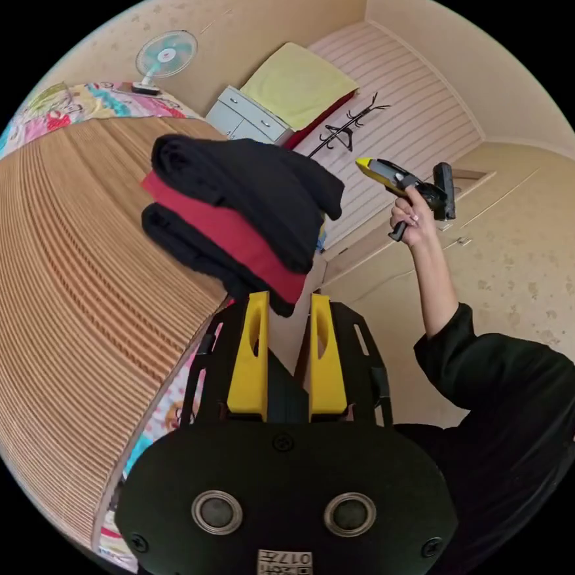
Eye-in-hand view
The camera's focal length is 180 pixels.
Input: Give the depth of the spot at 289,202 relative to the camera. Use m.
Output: Approx. 0.401 m
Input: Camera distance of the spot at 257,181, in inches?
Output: Approx. 13.8 in
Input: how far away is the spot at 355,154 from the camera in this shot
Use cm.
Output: Approx. 166.9 cm
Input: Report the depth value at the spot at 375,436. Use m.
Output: Approx. 0.042 m
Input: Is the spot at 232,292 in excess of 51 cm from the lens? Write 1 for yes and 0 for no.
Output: 0
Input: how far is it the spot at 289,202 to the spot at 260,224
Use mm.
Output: Approx. 102 mm
